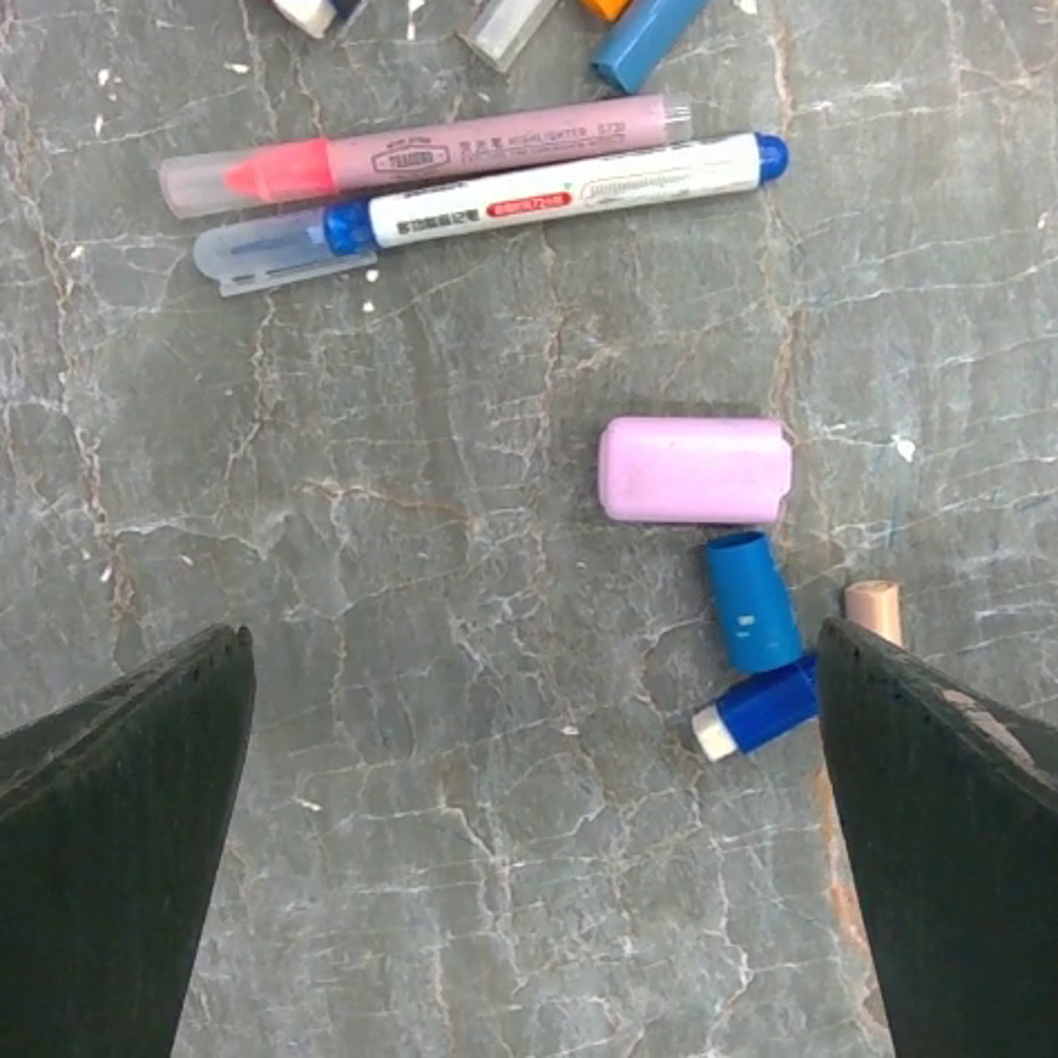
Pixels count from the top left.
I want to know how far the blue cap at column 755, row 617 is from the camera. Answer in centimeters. 22.3 centimeters or so.
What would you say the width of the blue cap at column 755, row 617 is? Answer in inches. It measures about 0.7 inches.
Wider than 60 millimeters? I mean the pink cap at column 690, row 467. no
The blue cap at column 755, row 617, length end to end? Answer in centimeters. Best guess, 3.3 centimeters.
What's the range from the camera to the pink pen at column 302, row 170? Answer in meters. Estimated at 0.215 meters.
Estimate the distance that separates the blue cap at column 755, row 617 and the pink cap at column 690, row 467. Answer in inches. I'd say 1.5 inches.
